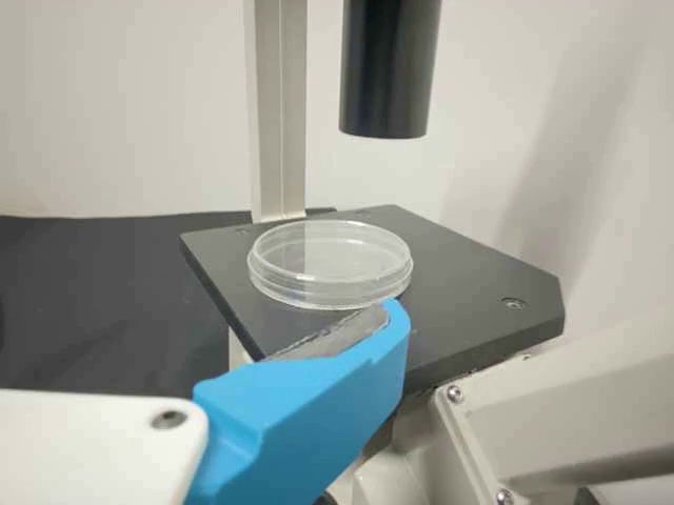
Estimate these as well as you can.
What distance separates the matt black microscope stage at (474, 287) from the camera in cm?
24.3
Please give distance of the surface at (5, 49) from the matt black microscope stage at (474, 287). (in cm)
80.3
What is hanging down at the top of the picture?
It's a black cylinder, like a lens tube.
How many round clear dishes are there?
There is one round clear dish.
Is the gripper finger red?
No, it's blue.
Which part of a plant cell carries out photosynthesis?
The chloroplast.
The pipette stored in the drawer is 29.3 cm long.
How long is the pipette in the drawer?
The pipette in the drawer is 29.3 cm long.
